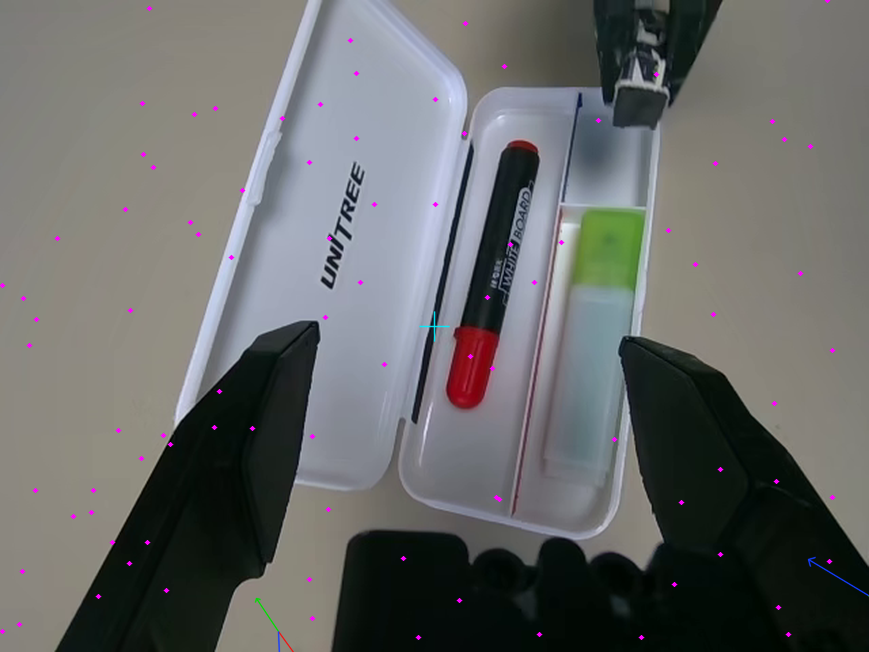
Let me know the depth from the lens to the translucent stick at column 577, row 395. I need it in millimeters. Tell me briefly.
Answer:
Its depth is about 216 mm.
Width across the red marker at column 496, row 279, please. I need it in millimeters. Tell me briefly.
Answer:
I'd put it at 18 mm.
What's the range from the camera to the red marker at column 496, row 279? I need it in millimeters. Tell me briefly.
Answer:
It's 232 mm away.
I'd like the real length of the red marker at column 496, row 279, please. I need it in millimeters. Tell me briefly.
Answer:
It's 127 mm long.
